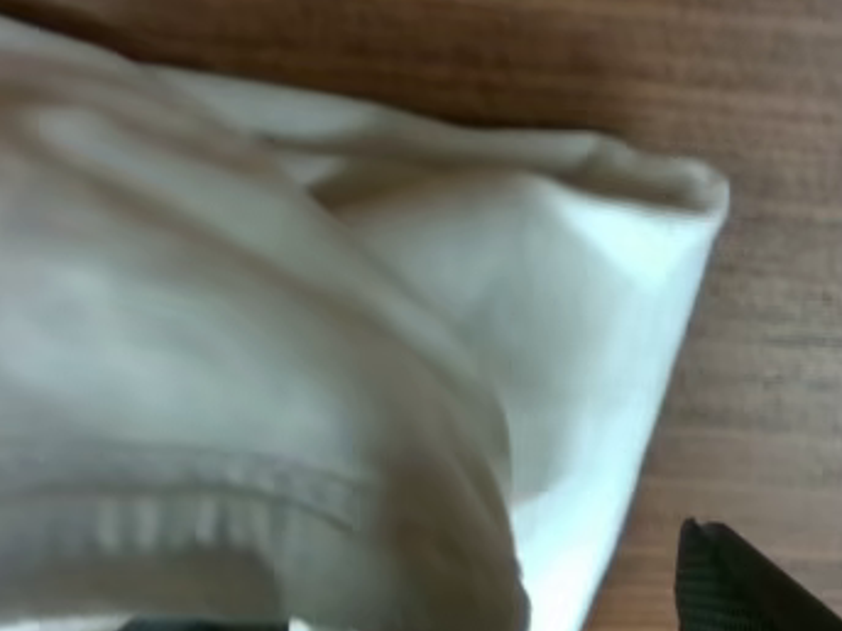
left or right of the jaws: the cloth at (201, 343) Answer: Left
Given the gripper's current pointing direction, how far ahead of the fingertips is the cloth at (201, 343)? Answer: 28 mm
